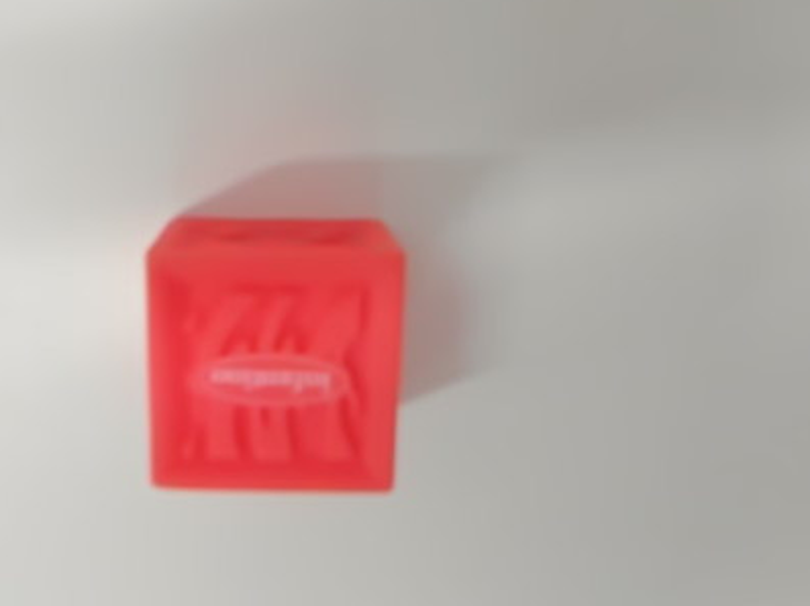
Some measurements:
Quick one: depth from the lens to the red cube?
around 0.217 m
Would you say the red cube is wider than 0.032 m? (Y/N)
Y
